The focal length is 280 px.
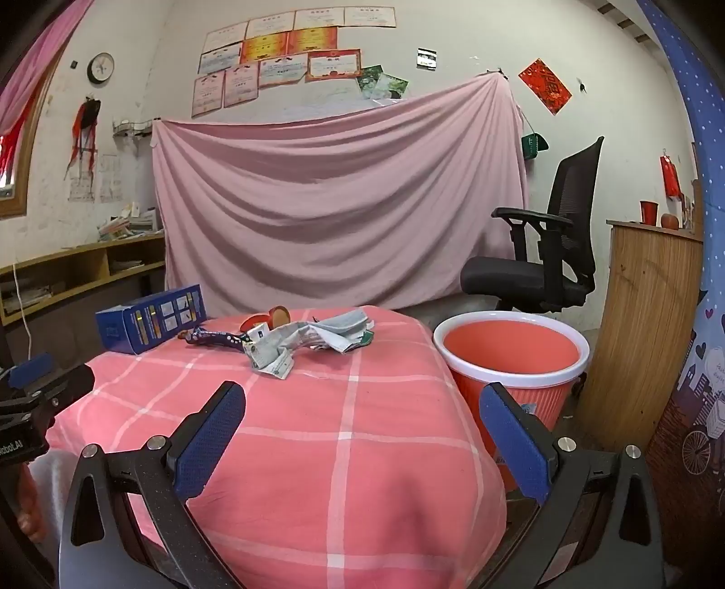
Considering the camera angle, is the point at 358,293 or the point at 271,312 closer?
the point at 271,312

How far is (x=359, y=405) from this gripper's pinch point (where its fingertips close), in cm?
11.7

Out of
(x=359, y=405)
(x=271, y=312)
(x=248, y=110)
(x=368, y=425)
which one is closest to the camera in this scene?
(x=368, y=425)

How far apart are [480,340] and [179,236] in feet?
4.291

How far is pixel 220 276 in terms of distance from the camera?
1.182m

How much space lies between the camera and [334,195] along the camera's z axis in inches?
45.37

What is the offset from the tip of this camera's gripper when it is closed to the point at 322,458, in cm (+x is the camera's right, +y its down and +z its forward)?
(-2.6, 6.8, 3.7)

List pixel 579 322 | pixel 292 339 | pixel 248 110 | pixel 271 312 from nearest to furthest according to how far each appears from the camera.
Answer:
1. pixel 292 339
2. pixel 271 312
3. pixel 248 110
4. pixel 579 322

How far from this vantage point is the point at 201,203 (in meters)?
1.094

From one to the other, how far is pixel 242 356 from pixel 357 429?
19.6 cm

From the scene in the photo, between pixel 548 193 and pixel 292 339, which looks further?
pixel 548 193

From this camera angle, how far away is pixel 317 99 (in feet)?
3.505

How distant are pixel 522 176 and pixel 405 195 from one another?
0.611m

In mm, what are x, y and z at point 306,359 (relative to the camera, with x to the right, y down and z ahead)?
(-64, 68, 324)

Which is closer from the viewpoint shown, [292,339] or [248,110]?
[292,339]

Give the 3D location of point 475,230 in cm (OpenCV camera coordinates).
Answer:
(53.4, -33.2, 118.2)

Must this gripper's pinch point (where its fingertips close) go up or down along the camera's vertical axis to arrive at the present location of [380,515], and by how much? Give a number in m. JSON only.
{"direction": "down", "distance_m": 0.083}

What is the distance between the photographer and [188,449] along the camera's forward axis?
0.061 meters

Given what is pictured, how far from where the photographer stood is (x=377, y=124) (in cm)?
106.9

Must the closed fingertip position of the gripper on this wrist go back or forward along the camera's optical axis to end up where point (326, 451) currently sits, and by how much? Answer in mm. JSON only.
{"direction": "forward", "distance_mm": 44}

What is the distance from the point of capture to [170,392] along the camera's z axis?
24.5 centimetres

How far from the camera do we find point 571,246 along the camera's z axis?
701 millimetres

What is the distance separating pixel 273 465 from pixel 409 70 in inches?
61.65

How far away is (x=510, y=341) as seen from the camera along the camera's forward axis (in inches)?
19.95

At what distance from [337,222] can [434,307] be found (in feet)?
2.025

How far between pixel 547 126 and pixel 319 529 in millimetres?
1816

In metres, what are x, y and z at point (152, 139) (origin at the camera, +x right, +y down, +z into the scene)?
(-1.074, -0.848, 0.955)
